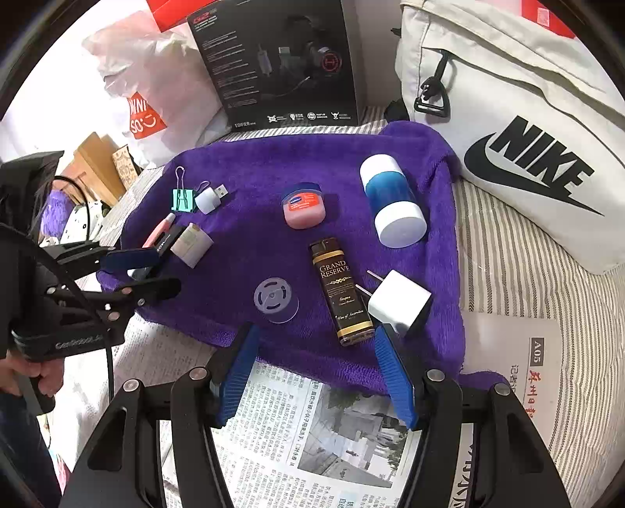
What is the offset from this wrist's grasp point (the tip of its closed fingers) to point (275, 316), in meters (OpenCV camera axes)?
(-0.028, -0.004, 0.022)

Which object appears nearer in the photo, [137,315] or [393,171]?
[393,171]

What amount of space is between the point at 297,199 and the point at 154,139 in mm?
302

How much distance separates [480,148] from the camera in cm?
15.6

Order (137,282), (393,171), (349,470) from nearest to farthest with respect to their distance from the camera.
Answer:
(349,470), (137,282), (393,171)

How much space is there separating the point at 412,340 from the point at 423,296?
0.027m

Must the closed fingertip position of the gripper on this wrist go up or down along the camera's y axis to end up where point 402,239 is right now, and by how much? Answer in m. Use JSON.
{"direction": "up", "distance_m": 0.055}

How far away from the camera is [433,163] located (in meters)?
0.173

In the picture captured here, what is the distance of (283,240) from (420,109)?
172 millimetres

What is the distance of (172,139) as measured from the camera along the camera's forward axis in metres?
0.296

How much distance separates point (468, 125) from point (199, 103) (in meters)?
0.363

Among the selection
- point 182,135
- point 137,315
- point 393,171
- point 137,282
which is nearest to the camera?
point 137,282

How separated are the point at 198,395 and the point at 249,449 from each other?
9.9 centimetres

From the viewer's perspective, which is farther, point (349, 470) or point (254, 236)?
point (254, 236)

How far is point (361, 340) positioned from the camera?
0.470ft

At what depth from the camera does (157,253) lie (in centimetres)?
18.9

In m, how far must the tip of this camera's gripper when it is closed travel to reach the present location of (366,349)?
0.035

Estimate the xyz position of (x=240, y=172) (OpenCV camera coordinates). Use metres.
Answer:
(-0.092, -0.111, 0.261)

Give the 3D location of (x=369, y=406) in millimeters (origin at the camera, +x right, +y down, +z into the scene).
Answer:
(32, 86, 127)

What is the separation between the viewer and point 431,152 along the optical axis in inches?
6.98

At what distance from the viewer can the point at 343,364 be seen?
110mm

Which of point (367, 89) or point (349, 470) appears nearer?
point (349, 470)

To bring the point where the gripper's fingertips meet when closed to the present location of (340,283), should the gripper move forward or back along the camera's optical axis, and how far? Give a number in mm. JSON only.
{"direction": "forward", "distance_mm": 28}

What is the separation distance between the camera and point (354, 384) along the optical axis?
107mm

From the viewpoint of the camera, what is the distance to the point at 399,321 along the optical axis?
12.4cm

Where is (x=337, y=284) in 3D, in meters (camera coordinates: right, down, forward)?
(0.013, 0.012, 0.157)

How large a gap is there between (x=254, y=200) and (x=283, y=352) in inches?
6.54
